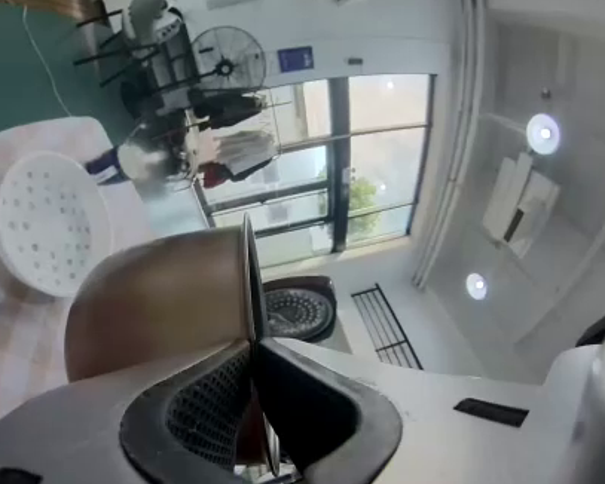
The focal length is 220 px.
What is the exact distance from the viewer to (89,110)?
97.1 centimetres

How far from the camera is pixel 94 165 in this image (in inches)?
11.34

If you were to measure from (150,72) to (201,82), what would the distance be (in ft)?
2.02

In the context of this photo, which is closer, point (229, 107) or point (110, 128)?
point (110, 128)

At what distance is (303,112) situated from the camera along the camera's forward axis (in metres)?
3.03

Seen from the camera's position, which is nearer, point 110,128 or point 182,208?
point 110,128

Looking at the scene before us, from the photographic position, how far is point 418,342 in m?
4.69

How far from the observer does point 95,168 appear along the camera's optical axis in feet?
0.94

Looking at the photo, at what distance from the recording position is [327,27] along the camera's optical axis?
7.113 feet

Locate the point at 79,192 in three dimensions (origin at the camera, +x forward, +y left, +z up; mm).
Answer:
(266, 381, 85)

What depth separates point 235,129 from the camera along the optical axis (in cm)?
282.5

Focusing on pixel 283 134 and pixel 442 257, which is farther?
pixel 442 257

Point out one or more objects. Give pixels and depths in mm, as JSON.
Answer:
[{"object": "white perforated steamer tray", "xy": [48, 223], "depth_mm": 202}]

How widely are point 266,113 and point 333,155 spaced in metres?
1.32

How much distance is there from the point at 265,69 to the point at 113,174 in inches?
111.45

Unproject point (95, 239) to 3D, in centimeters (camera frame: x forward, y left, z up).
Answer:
(29.8, 36.5, 0.0)

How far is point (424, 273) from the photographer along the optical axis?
5.45 meters

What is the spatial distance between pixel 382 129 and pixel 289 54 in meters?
1.97
